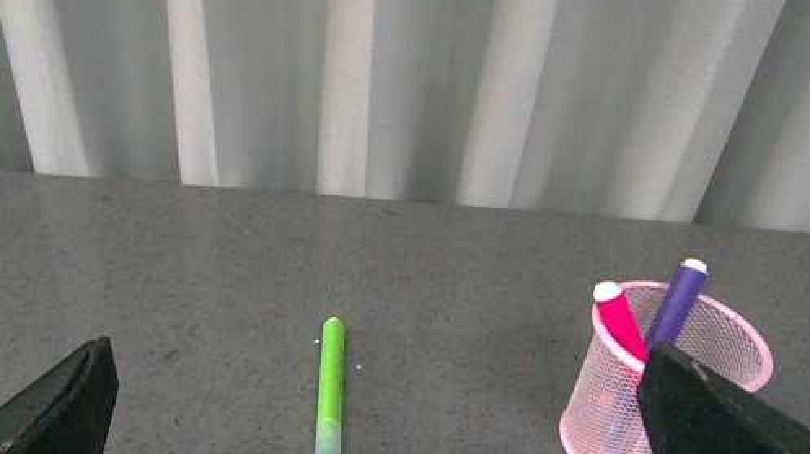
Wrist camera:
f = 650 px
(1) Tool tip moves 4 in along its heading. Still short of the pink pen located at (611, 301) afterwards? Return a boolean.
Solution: True
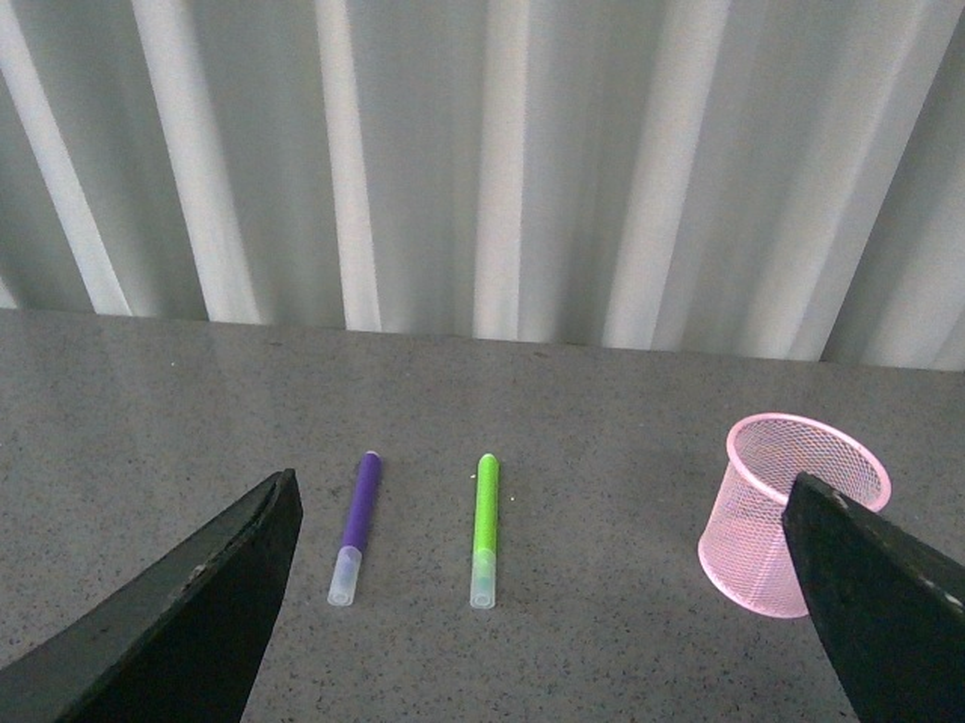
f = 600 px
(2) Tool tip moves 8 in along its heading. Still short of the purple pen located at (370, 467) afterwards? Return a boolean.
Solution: True
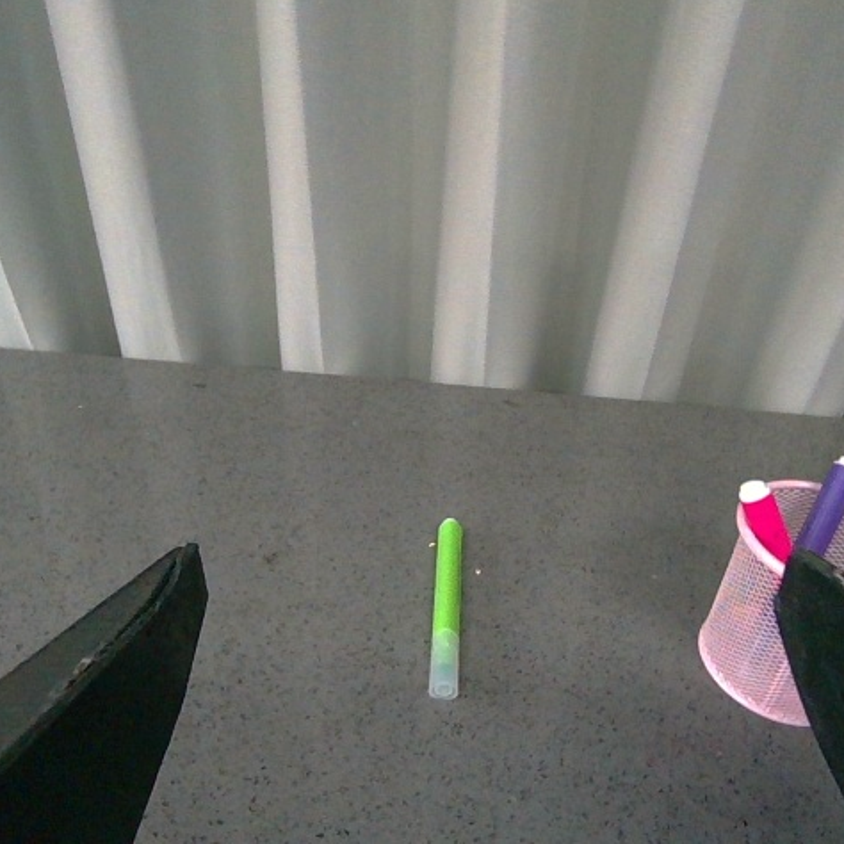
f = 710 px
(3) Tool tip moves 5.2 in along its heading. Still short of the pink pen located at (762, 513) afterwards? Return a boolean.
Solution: True
